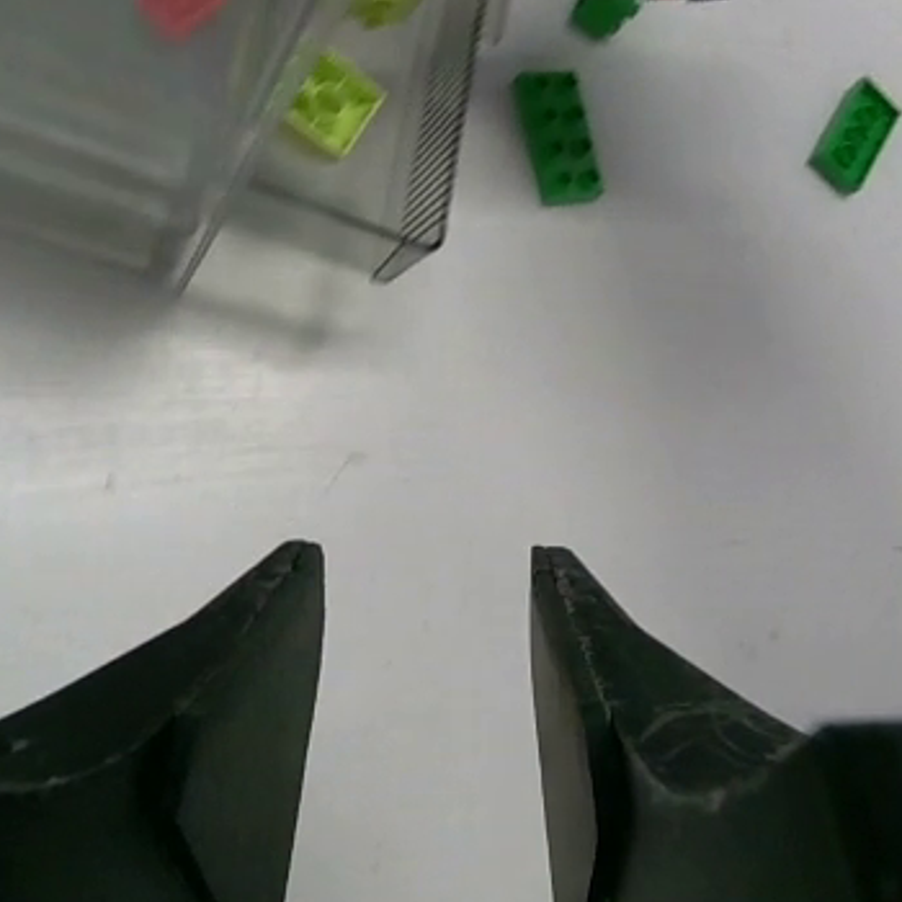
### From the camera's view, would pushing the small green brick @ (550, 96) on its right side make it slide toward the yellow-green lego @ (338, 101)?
Yes

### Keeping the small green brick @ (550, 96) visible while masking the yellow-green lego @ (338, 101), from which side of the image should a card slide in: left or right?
Left

